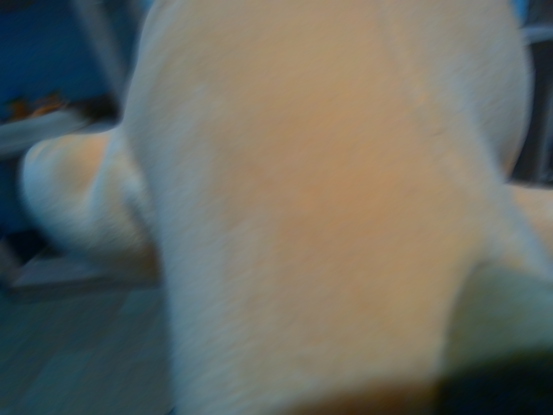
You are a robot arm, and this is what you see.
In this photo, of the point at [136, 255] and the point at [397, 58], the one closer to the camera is the point at [397, 58].
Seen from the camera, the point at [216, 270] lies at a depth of 6.5 cm.
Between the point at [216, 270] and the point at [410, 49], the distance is 5.9 cm.
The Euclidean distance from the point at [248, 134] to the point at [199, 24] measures 3.0 cm.
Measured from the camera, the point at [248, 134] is 6.1 cm away.
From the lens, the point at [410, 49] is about 7.0 cm away.
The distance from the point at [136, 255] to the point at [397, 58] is 8.6 cm.
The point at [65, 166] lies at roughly 10.1 cm from the camera.
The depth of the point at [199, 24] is 7.2 cm.
